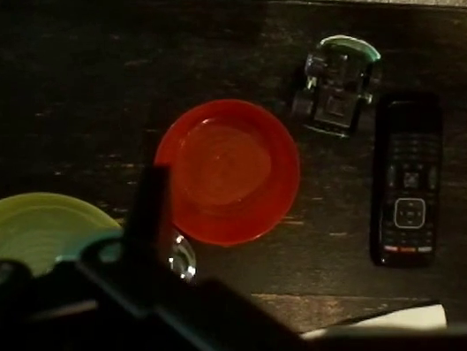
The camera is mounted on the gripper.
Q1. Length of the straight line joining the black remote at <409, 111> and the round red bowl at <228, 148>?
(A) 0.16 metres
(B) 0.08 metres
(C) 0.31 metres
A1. (A)

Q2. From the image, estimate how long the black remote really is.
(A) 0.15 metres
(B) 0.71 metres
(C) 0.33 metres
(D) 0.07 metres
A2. (A)

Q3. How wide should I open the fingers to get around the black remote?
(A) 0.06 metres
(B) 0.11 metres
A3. (A)

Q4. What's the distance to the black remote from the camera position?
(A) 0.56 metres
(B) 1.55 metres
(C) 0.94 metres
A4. (A)

